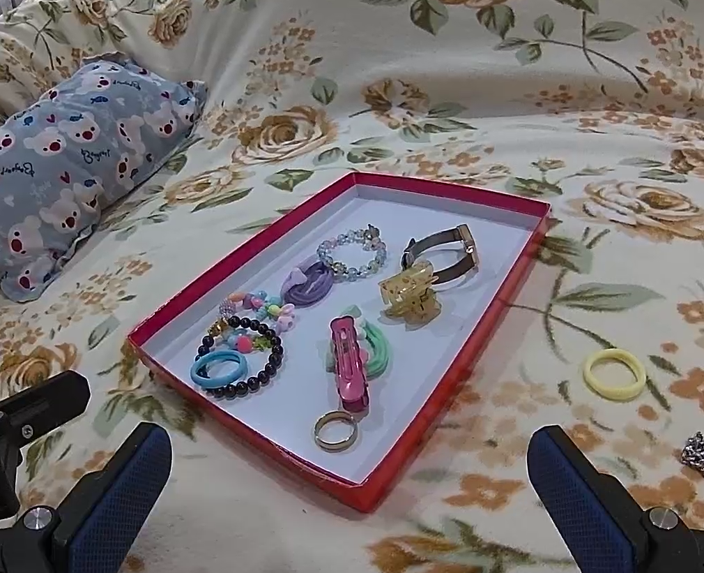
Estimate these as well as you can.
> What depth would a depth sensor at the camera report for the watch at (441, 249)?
roughly 35 centimeters
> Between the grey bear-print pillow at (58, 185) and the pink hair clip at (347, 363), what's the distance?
roughly 59 centimeters
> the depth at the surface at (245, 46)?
roughly 68 centimeters
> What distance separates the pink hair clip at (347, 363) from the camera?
roughly 24 centimeters
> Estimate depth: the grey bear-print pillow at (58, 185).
roughly 55 centimeters
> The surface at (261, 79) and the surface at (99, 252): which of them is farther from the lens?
the surface at (261, 79)
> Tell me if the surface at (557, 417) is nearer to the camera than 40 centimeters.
yep
